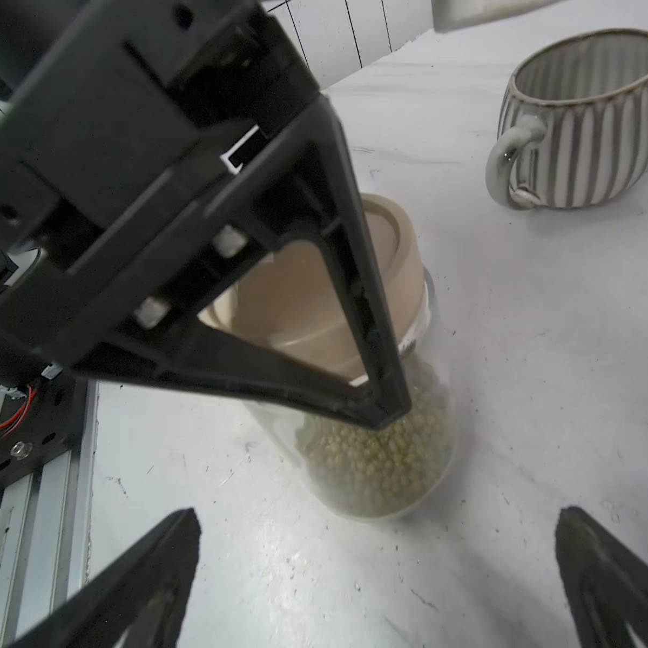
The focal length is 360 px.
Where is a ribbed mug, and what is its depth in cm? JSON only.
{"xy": [587, 112], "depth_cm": 20.3}
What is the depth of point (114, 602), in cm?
6.6
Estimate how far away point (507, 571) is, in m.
0.155
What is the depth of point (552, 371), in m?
0.199
